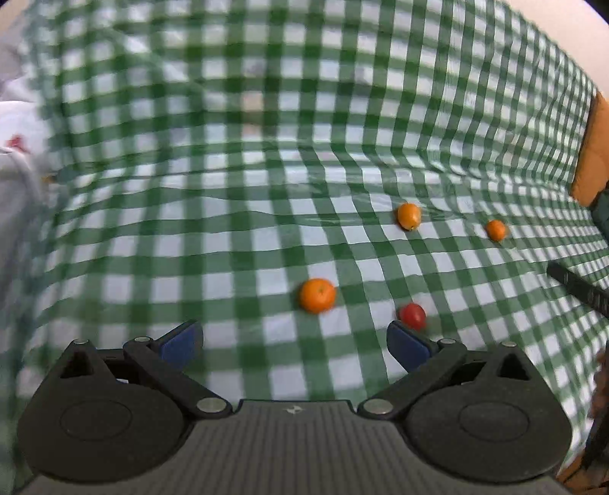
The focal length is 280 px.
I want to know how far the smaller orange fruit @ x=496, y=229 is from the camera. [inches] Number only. 15.9
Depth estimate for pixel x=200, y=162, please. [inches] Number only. 16.5
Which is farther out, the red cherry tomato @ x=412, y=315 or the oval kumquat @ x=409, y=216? oval kumquat
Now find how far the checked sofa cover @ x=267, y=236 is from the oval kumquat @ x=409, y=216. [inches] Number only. 8.0
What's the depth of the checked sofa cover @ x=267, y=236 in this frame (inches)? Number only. 13.9
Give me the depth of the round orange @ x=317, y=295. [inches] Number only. 11.5
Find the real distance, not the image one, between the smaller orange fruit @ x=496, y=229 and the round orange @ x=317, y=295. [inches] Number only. 13.9
